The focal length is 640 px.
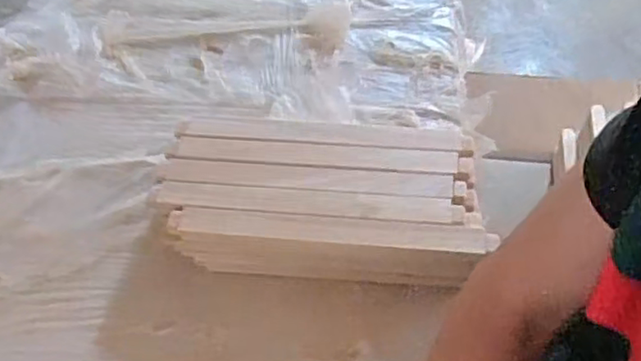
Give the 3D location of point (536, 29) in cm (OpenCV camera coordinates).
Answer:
(70.3, -48.9, 205.1)

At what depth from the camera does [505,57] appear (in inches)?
78.82

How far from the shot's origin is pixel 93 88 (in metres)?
0.882

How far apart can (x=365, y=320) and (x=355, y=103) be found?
0.989 feet

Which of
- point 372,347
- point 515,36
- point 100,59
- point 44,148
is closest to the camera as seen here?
point 372,347

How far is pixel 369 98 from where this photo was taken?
0.834 m

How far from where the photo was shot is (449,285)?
25.78 inches

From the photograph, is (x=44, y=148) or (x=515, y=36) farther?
(x=515, y=36)

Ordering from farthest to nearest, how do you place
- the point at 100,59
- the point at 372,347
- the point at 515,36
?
1. the point at 515,36
2. the point at 100,59
3. the point at 372,347

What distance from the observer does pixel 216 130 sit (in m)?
0.723

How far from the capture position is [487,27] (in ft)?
6.593

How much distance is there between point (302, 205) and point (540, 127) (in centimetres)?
112.6

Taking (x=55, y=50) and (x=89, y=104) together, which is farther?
(x=55, y=50)

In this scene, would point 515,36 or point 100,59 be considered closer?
point 100,59

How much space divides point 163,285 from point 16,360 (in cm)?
16.6

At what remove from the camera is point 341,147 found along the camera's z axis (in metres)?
0.692

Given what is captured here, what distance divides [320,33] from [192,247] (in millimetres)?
390

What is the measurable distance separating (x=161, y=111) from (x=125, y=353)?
32.5cm

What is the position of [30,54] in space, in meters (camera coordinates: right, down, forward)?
(-0.416, -0.181, 0.930)

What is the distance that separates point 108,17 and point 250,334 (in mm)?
557

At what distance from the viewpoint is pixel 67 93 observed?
2.855ft

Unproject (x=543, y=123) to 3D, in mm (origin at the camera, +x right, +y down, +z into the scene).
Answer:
(569, -145, 1603)

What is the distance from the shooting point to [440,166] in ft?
2.211
